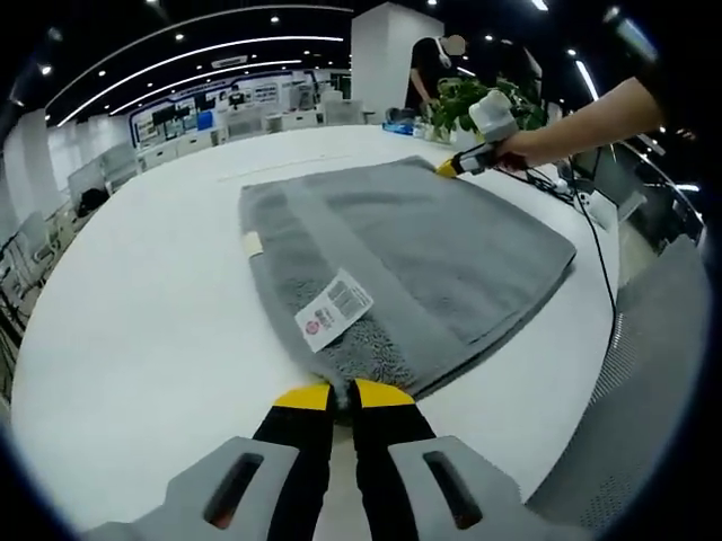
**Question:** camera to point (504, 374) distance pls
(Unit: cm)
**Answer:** 12.6 centimetres, roughly.

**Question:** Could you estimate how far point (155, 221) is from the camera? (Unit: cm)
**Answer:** Estimated at 28.3 centimetres.

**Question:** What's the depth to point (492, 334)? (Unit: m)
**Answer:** About 0.146 metres.

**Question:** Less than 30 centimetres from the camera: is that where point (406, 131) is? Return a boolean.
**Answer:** false

